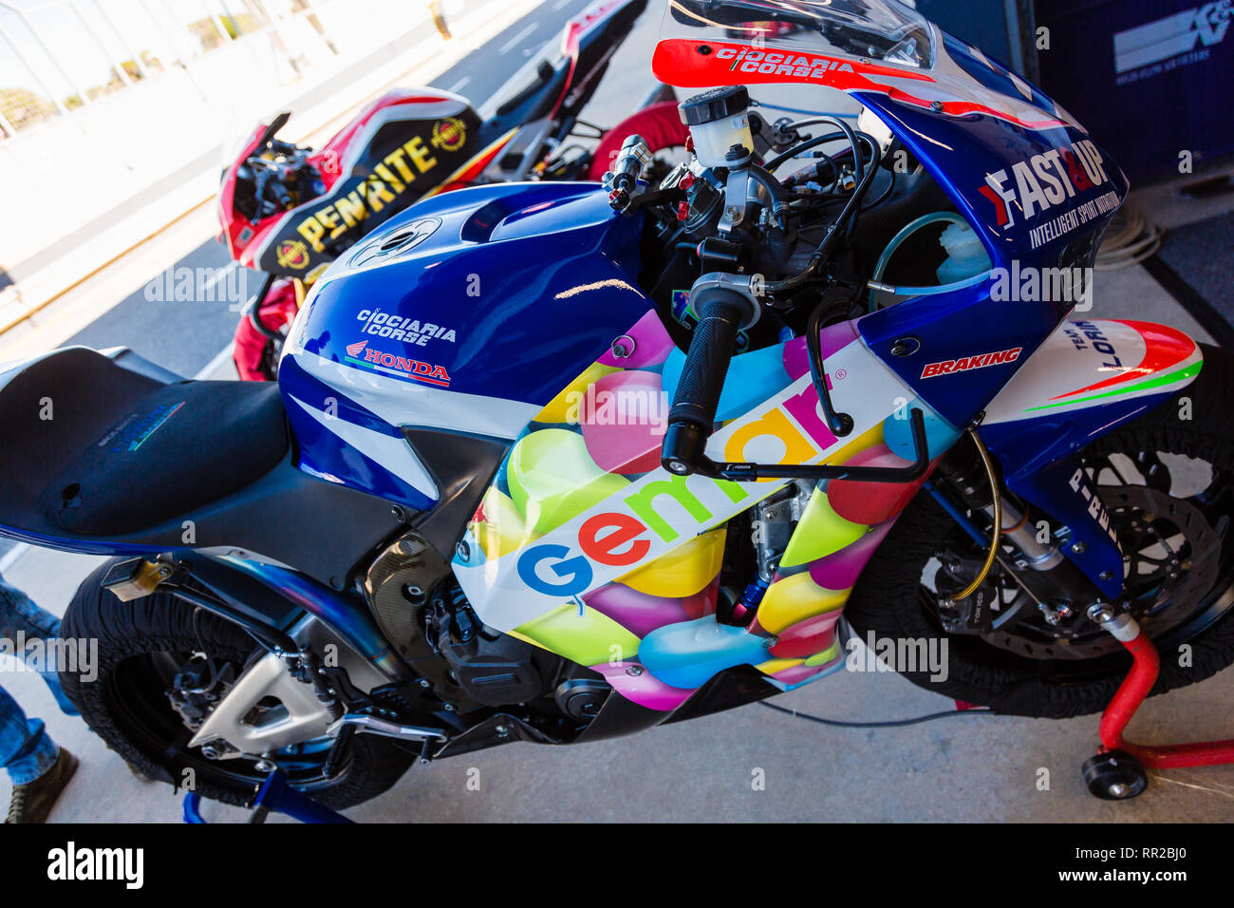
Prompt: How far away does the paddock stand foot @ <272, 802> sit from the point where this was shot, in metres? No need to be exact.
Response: 1.8

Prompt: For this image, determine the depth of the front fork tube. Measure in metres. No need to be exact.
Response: 1.5

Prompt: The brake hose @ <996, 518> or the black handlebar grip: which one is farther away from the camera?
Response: brake hose

